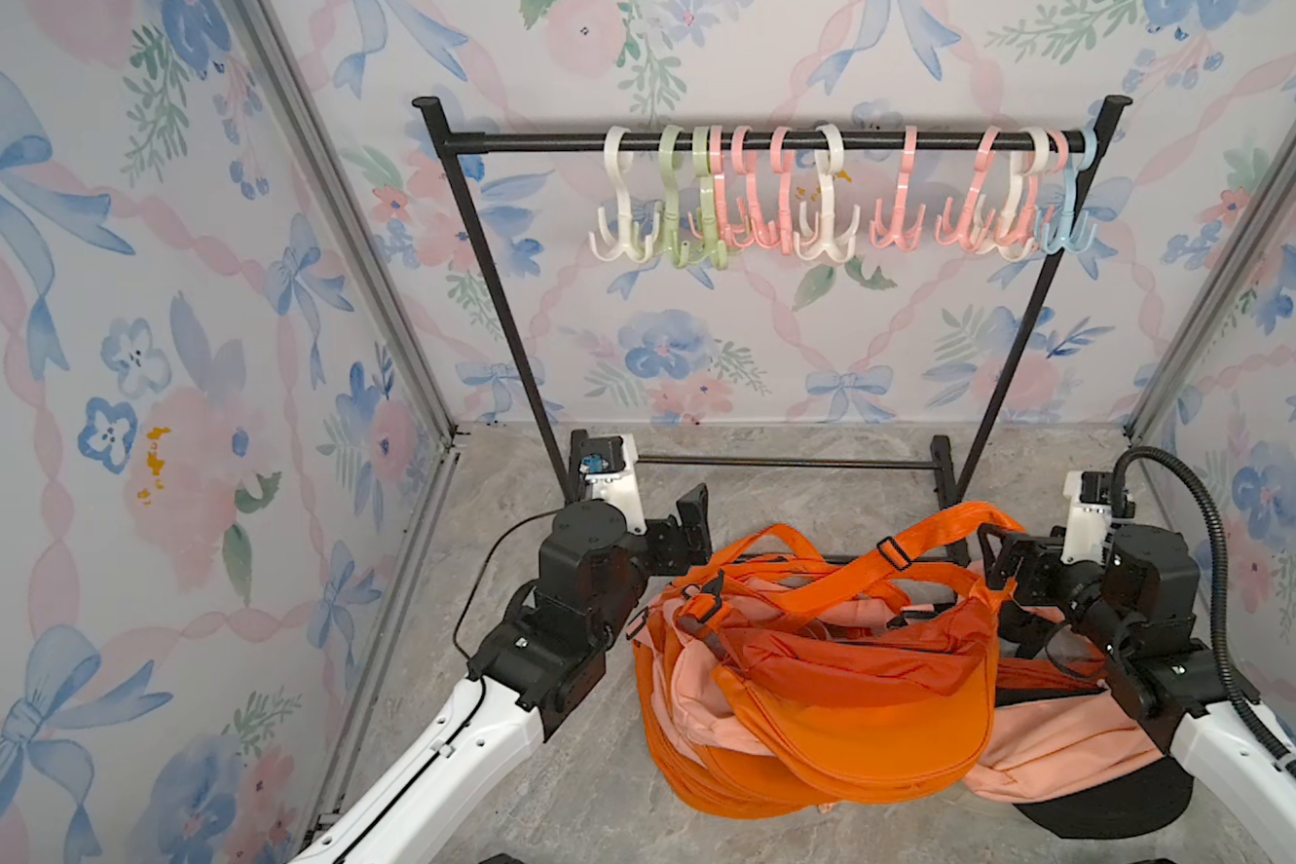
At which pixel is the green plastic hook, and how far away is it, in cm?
(672, 142), 66.5 cm
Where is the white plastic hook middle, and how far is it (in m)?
(829, 146), 0.666 m
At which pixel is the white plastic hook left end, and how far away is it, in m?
(633, 240), 0.735 m
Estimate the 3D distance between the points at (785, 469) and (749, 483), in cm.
6.4
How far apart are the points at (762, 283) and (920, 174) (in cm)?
26.2
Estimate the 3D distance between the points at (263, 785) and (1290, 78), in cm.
142.4
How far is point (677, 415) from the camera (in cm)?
125.9
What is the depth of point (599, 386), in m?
1.208
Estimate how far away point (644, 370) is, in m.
1.186
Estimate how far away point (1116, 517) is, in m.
0.671
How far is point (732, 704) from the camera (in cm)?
75.2
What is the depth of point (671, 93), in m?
0.871
